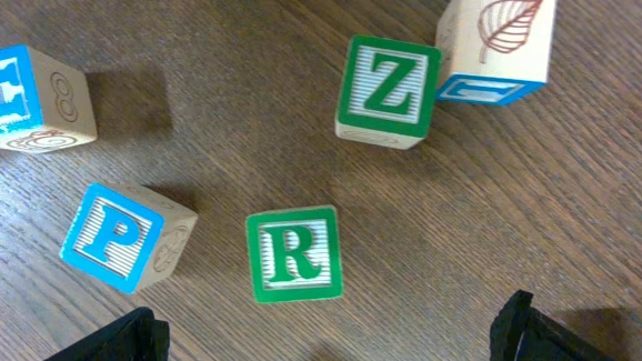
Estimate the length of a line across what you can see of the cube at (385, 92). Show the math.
Real size: about 3.0 cm
Edge pixels: (342, 84), (433, 101)
Size in pixels = sqrt((433 - 342)^2 + (101 - 84)^2) = 93 px
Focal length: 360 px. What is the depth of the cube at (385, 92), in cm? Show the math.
Depth = focal length * real size / size in pixels = 360 * 3.0 / 93 = 11.6 cm
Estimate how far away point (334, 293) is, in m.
0.121
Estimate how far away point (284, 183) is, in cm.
15.3
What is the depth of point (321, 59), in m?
0.152
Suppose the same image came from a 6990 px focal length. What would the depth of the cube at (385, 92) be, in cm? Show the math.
Depth = focal length * real size / size in pixels = 6990 * 3.0 / 93 = 225.5 cm
